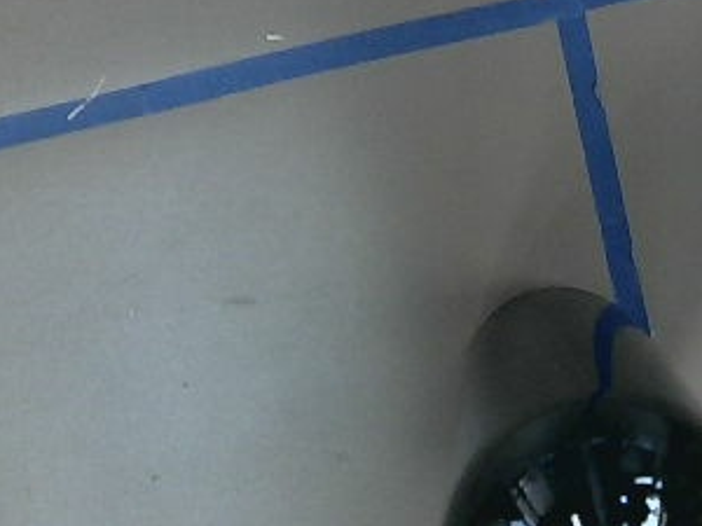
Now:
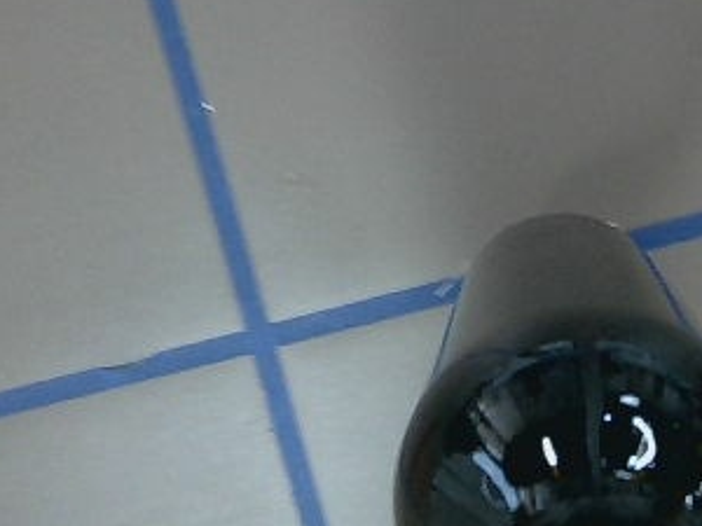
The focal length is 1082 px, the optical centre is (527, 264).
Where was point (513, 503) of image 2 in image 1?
moved
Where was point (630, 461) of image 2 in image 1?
moved
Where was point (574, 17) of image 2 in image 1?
out of view
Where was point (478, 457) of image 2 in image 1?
moved
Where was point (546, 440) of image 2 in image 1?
moved
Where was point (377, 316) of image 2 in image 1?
out of view
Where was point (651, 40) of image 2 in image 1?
out of view
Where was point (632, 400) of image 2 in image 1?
moved
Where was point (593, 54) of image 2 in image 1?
out of view
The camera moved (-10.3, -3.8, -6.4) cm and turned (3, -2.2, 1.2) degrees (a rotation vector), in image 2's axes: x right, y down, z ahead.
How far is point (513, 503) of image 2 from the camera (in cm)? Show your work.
Same point in image 1: it moved, so can't triangulate
Depth ≈ 18.5 cm
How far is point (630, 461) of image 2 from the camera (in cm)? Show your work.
Same point in image 1: it moved, so can't triangulate
Depth ≈ 18.5 cm
